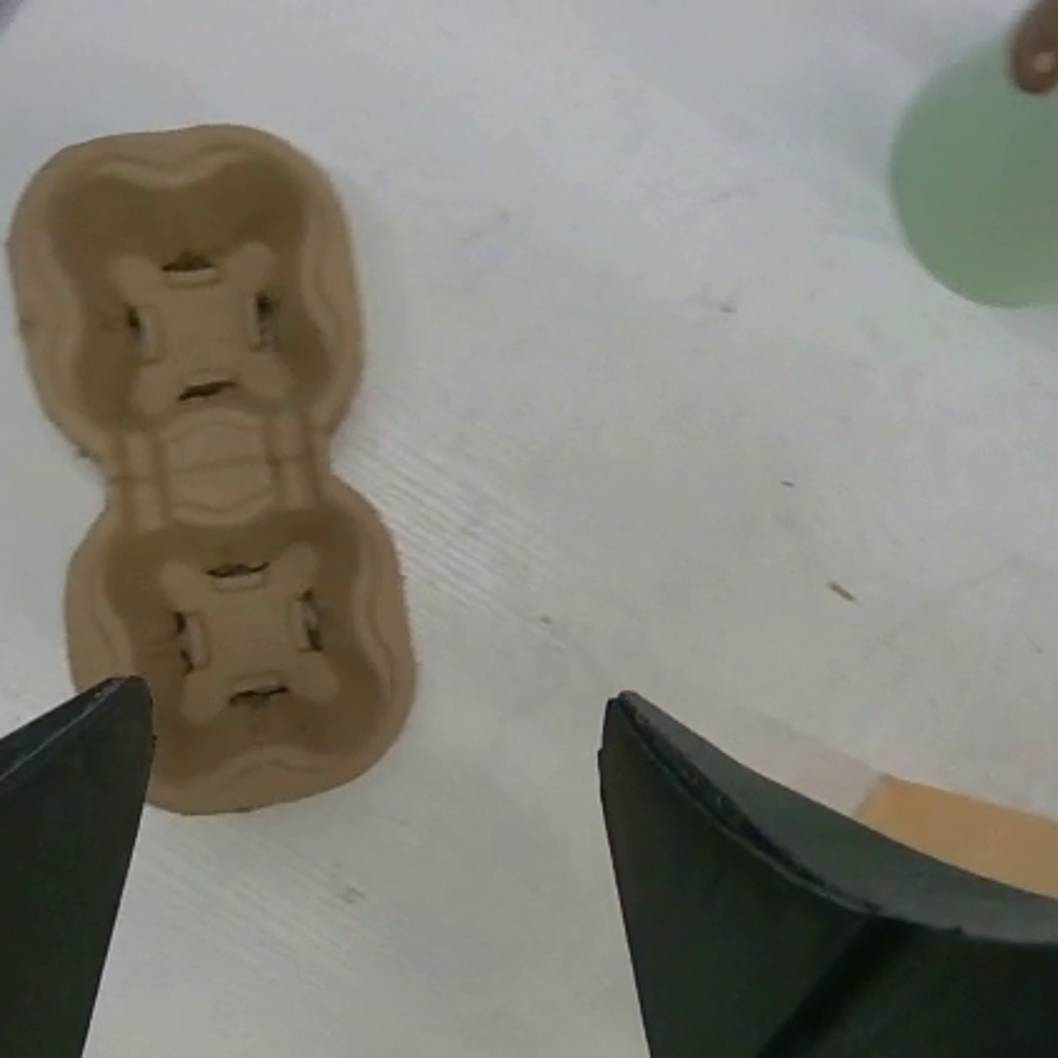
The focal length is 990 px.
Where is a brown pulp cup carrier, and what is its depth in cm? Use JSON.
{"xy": [178, 258], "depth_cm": 34.4}
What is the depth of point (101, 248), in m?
0.330
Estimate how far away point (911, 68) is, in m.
0.402
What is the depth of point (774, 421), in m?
0.397
